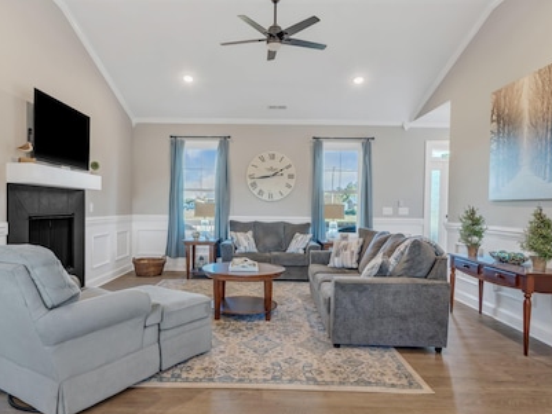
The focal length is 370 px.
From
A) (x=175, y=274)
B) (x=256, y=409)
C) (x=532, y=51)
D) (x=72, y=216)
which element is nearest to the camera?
(x=256, y=409)

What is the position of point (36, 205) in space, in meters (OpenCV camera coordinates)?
(-2.53, -0.01, 3.77)

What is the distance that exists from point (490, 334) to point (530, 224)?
1107mm

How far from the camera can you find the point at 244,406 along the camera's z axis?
7.15 ft

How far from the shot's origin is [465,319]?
13.2 ft

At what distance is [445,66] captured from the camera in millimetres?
5289

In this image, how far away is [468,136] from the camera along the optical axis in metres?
4.67

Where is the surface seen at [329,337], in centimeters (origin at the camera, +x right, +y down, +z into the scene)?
(46, 114, 322)

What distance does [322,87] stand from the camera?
580 centimetres

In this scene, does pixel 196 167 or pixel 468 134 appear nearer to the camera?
pixel 468 134

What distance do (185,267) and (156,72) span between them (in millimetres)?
3351

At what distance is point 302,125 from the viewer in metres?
6.74

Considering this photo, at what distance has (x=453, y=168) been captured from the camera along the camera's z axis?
5023 millimetres

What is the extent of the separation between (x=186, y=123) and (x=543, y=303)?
570 centimetres

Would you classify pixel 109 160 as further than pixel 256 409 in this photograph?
Yes

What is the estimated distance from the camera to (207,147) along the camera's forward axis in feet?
22.3

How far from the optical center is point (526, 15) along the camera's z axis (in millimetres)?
3753

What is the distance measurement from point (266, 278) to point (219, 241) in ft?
8.51

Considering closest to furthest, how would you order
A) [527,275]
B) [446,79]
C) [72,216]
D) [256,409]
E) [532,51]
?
[256,409], [527,275], [532,51], [72,216], [446,79]

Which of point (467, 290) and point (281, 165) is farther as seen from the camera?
point (281, 165)

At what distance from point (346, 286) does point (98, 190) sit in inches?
154

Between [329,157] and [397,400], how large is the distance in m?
5.03

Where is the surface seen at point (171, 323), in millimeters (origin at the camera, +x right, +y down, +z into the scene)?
(-753, 838, 2587)
